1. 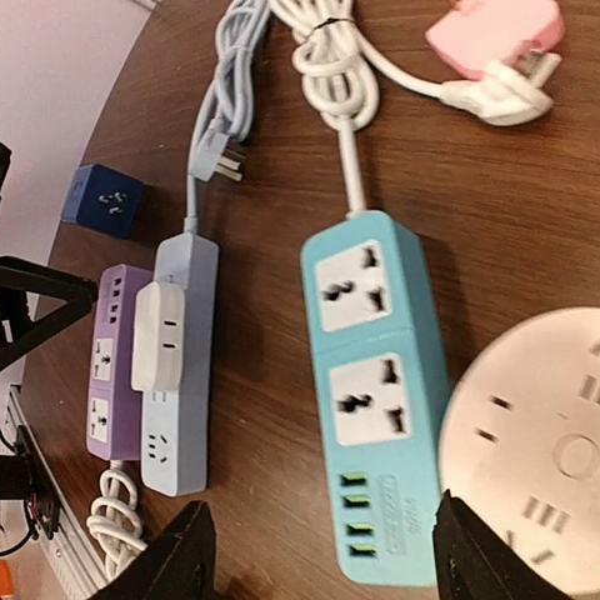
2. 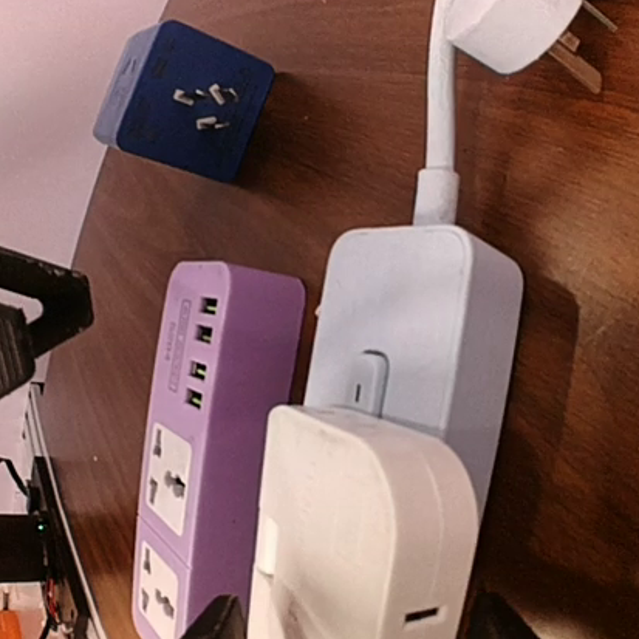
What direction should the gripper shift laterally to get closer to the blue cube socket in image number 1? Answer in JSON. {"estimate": "left"}
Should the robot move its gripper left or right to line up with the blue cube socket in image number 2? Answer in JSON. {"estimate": "left"}
